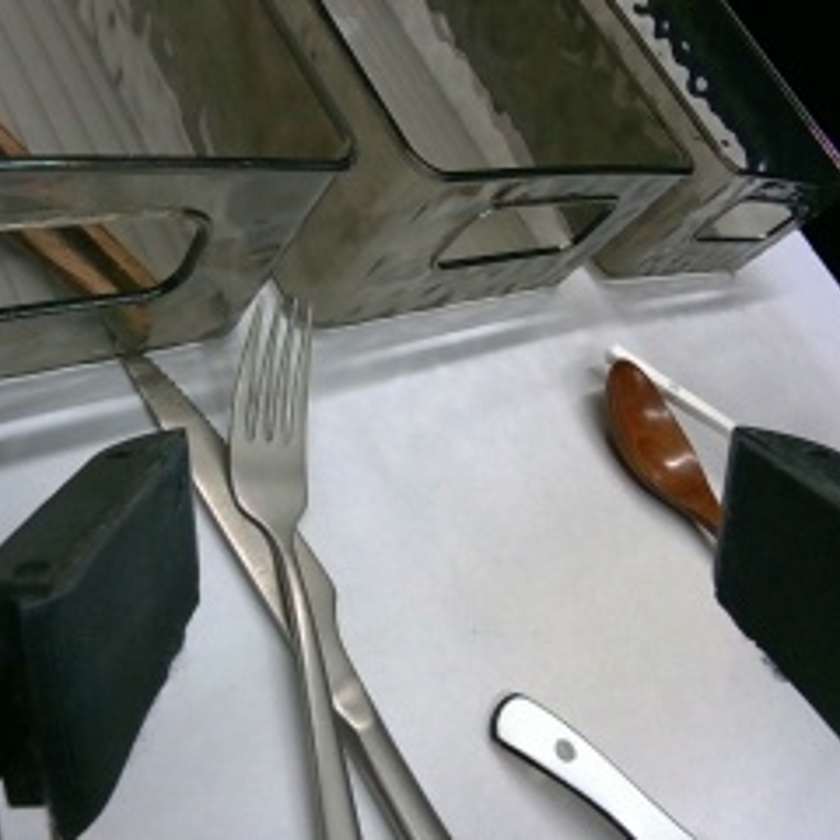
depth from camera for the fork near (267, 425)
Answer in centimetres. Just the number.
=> 22.3
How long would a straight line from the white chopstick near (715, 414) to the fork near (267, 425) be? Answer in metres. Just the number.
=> 0.228
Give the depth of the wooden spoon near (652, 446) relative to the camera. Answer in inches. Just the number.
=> 11.8
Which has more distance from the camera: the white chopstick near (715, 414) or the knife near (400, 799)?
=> white chopstick
